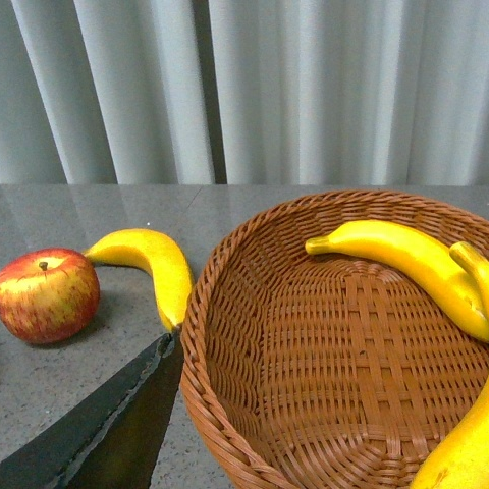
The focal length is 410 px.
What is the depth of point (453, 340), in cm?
30.8
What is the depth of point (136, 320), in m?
0.351
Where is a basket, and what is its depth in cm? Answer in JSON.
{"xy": [328, 374], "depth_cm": 28.2}
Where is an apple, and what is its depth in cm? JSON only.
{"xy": [46, 292], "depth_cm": 30.3}
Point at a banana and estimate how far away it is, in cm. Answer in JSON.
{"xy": [148, 250], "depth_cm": 39.1}
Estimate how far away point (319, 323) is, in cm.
32.8
